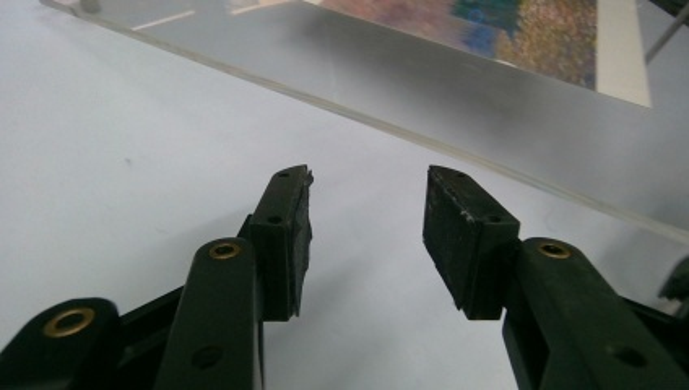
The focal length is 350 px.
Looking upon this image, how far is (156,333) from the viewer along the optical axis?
6.6 centimetres

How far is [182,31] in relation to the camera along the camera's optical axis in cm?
18.8

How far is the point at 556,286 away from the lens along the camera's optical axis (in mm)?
62

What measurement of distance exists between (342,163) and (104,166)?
0.320ft

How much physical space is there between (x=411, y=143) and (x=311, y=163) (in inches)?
2.26

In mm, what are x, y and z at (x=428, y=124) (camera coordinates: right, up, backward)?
(47, 40, -199)

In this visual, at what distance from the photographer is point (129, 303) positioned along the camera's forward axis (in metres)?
0.114

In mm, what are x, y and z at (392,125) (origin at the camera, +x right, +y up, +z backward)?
(26, 37, -191)

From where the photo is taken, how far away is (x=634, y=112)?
0.268m

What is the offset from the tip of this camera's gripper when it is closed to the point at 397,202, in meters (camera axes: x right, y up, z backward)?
(0.014, -0.001, -0.052)

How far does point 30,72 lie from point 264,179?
0.111m

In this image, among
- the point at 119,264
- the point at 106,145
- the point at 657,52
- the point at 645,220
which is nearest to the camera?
the point at 119,264

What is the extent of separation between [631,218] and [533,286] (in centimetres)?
18.6

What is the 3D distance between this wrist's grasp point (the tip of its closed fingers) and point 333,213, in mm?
43

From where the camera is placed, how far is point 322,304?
0.130 m

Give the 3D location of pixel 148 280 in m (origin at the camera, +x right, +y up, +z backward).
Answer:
(-0.067, -0.029, -0.119)

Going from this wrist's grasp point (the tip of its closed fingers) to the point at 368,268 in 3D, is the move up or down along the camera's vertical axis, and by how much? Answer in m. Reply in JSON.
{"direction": "down", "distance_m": 0.028}

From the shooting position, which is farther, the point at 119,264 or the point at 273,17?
the point at 273,17

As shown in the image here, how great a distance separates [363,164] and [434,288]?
0.065 meters

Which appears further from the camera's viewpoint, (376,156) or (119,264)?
(376,156)

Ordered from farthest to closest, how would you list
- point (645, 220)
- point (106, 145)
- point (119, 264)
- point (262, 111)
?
1. point (645, 220)
2. point (262, 111)
3. point (106, 145)
4. point (119, 264)

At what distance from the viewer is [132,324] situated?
0.207 feet

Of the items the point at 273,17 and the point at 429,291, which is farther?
the point at 273,17

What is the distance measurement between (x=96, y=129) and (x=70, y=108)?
1.6cm

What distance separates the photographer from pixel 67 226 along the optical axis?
0.122 metres

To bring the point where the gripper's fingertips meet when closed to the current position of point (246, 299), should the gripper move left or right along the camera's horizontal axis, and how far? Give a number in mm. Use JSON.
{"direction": "left", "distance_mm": 26}

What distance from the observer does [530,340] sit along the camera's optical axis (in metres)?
0.068
